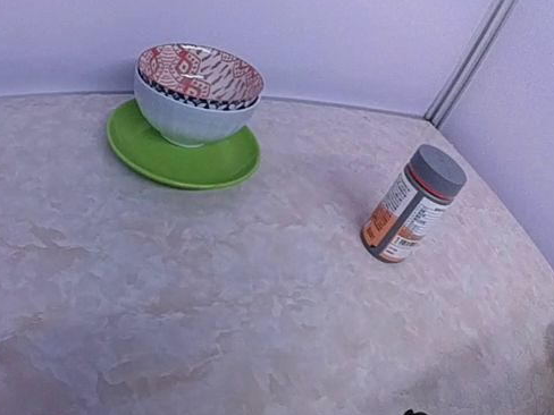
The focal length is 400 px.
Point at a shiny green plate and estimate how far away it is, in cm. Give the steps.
Location: (220, 164)
Edges: (106, 132), (256, 168)
Apparent size = √((256 - 106)² + (168 - 132)²) = 154 px
Real size ≈ 14.2 cm
Depth = focal length × real size / apparent size = 400 × 14.2 / 154 = 36.9 cm
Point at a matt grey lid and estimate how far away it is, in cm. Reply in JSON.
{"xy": [441, 174], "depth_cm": 28.7}
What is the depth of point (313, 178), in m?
0.419
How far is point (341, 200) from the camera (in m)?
0.408
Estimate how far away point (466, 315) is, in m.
0.350
